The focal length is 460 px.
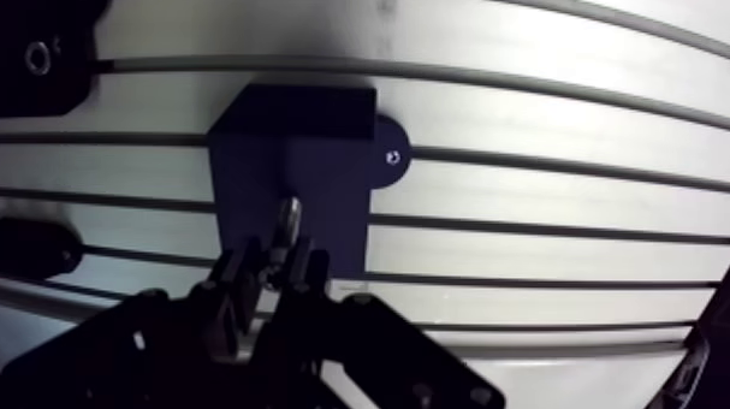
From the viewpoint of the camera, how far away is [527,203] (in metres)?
0.291

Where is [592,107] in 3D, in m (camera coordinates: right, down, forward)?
(0.138, -0.059, 0.252)

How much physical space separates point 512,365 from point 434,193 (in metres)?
0.185

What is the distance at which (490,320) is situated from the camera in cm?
35.0

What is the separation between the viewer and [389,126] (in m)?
0.256

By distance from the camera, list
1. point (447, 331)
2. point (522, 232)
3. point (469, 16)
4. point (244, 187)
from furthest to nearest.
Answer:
1. point (447, 331)
2. point (522, 232)
3. point (469, 16)
4. point (244, 187)

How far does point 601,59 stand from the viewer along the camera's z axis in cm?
23.5

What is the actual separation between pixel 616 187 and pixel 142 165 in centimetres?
32.1

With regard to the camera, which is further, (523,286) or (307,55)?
(523,286)

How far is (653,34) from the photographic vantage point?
0.226 metres

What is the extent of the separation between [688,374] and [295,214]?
45.2cm

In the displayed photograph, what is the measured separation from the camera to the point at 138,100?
0.850ft

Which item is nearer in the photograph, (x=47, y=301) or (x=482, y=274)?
(x=482, y=274)

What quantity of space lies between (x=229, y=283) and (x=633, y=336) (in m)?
0.385

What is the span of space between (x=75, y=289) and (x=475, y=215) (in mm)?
351

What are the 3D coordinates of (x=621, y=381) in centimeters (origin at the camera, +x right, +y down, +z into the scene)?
(25.7, 17.7, 38.5)

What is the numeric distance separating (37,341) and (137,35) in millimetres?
355

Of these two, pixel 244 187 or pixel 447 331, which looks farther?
pixel 447 331

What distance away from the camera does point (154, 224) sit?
0.309 meters

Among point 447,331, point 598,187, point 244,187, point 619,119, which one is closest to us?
point 244,187

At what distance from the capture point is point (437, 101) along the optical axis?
0.256 metres

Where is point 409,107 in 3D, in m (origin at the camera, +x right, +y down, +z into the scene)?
(0.025, -0.055, 0.259)

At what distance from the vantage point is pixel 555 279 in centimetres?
32.8
